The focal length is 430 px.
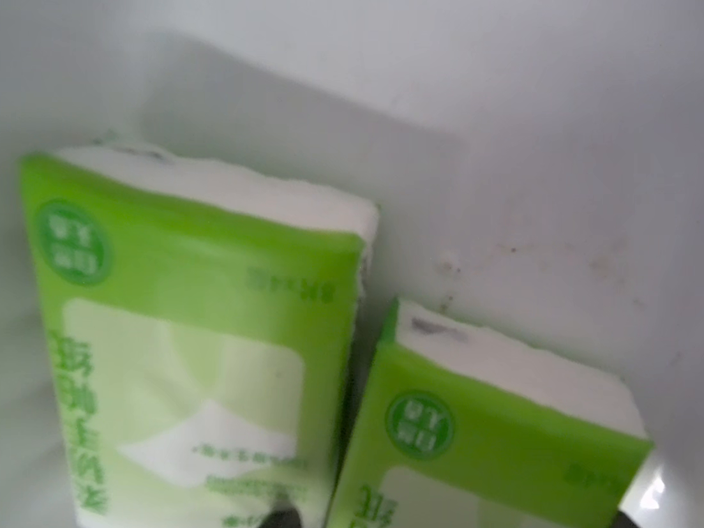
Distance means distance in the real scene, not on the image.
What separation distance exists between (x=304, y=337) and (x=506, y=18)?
6.7 cm

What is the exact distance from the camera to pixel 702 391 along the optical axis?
0.090m

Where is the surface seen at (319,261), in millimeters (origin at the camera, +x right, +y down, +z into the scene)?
(-5, 0, 74)

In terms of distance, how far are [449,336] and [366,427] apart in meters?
0.024

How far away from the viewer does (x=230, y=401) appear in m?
0.083

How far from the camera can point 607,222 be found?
8.4cm

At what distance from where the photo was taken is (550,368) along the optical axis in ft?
0.279

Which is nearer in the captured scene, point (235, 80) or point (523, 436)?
point (523, 436)

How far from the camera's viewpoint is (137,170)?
0.276ft

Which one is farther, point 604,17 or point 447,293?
point 447,293

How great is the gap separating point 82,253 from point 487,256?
7.6 cm

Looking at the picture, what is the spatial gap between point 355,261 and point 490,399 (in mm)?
33

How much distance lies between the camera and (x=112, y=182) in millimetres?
79

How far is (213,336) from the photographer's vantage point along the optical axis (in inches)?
3.15

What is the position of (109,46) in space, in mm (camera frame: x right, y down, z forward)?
(-46, -39, 96)

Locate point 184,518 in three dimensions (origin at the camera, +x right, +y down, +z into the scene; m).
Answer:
(-0.034, 0.049, 0.093)

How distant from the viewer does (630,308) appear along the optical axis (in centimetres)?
8.7

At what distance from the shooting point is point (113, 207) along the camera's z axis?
0.253 ft

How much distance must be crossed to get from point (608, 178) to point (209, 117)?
84 millimetres

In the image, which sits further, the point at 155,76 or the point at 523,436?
the point at 155,76

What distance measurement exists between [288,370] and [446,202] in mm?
46
